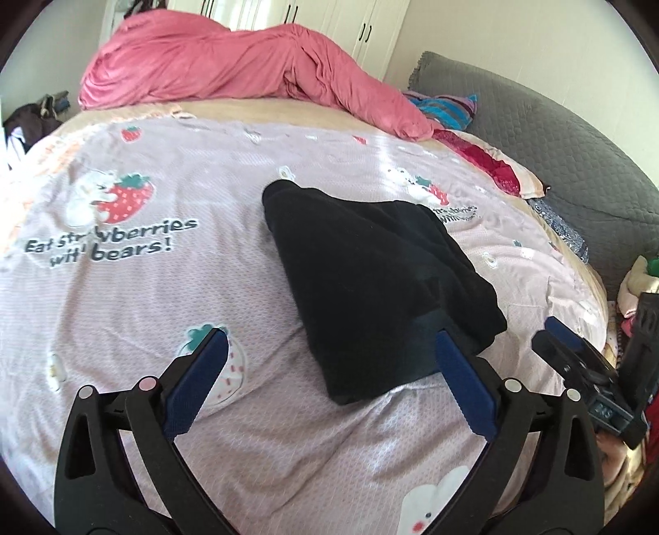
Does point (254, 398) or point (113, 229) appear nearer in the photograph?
point (254, 398)

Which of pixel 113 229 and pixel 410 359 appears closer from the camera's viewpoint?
pixel 410 359

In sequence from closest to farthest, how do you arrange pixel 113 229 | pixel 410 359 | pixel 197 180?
1. pixel 410 359
2. pixel 113 229
3. pixel 197 180

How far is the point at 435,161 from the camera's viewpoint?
703mm

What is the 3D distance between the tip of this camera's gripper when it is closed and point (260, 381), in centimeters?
8.5

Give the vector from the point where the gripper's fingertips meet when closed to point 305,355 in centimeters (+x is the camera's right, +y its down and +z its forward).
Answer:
(-1.9, 4.2, 6.8)

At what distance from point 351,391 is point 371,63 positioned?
9.898 ft

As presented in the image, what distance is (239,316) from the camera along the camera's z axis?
0.686ft

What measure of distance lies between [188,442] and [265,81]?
1.16m

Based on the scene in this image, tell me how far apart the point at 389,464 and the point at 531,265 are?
47.9 cm

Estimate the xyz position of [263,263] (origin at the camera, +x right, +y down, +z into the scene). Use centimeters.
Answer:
(-6.9, 0.1, 25.9)

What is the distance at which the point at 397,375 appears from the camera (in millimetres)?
162

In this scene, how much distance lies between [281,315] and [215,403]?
10.0cm

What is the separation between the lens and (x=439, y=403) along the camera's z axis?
0.593 ft

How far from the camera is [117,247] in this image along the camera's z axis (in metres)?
0.21

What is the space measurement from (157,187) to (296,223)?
0.23m

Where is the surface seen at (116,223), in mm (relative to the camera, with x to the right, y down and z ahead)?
(-260, -48, 227)

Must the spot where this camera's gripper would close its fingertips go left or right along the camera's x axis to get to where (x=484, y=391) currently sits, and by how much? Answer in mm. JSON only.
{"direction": "right", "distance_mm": 49}

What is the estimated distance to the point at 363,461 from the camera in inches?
5.33

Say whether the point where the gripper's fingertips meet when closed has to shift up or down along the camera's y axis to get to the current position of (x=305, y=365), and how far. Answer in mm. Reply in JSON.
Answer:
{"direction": "down", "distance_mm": 48}

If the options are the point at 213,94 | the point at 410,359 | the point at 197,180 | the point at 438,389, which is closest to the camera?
the point at 410,359

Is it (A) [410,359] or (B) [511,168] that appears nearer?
(A) [410,359]

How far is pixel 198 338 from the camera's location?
0.18 m

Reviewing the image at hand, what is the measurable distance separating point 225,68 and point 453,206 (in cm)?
94.0

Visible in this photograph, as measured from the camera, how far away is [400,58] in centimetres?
202.1

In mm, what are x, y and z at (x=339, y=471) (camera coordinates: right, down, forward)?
(7, 140, 128)

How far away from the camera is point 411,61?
1923mm
